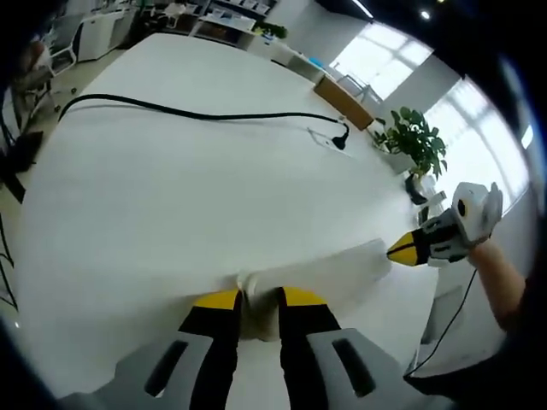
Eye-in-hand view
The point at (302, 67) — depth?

232.3 cm.

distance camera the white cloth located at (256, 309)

10.7 cm.

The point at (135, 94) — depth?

17.1 cm.

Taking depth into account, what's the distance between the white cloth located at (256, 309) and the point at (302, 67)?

332.5 cm.

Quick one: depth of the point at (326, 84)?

61.1 cm.

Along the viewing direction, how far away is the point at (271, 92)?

38.1 cm.

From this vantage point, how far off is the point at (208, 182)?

16.9 cm.

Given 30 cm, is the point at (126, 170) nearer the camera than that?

Yes.

